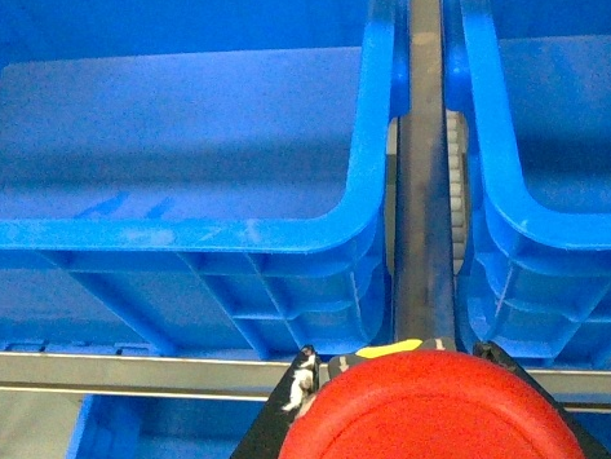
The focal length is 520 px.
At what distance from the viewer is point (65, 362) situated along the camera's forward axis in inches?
13.91

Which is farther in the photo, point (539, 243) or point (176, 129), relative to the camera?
point (176, 129)

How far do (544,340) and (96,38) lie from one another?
0.480 m

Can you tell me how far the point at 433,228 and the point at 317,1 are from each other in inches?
9.17

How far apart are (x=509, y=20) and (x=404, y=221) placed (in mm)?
223

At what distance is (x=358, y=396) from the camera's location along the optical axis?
63 millimetres

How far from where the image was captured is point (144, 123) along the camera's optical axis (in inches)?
19.29

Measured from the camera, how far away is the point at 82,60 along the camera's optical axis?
0.546 m

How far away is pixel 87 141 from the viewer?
491 millimetres

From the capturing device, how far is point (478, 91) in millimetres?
221

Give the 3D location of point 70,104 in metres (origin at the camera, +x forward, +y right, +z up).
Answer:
(0.518, -0.221, 0.119)

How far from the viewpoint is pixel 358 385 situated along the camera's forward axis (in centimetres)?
6.4

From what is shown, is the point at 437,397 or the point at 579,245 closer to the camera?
the point at 437,397

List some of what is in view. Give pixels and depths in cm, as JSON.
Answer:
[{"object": "red button", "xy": [437, 453], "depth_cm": 6.0}]

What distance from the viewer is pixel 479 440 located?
62 millimetres

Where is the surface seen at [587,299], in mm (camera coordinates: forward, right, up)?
(215, 122, -30)

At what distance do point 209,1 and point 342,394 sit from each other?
472mm

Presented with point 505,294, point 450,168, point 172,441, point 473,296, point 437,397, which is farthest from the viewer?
point 172,441
